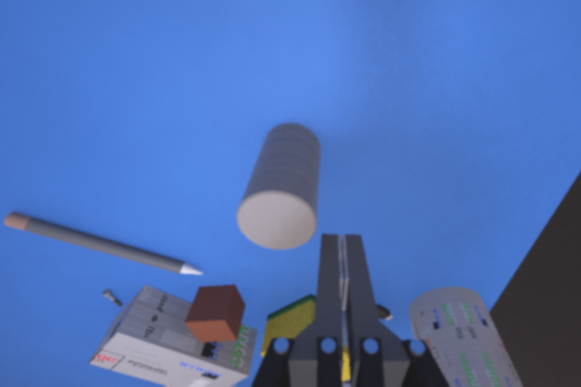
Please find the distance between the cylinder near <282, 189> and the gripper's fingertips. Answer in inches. 2.0
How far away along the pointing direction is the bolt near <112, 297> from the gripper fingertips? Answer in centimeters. 6.1
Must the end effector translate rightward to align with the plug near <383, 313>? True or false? true
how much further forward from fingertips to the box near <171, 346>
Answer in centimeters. 2.4
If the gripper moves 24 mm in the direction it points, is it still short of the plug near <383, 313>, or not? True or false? true
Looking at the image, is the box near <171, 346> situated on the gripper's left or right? left
